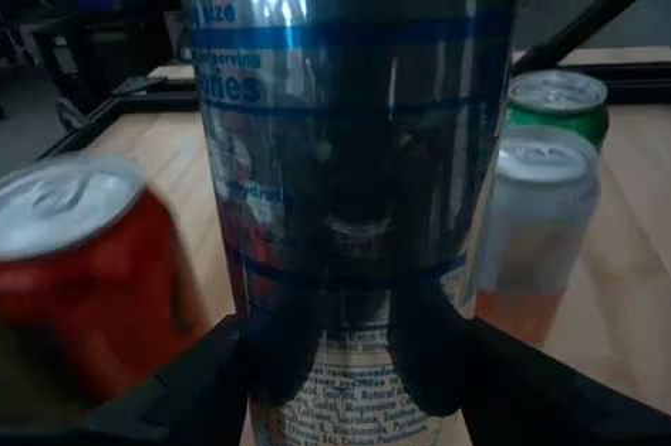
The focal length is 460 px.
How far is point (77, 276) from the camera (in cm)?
12.9
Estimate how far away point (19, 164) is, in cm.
241.0
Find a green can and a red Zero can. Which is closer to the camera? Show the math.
Green can: pixel (556, 98), depth: about 24.6 cm
Red Zero can: pixel (67, 242), depth: about 12.7 cm
Compare the depths: 12.7 < 24.6
Answer: red Zero can
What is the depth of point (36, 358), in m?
0.144
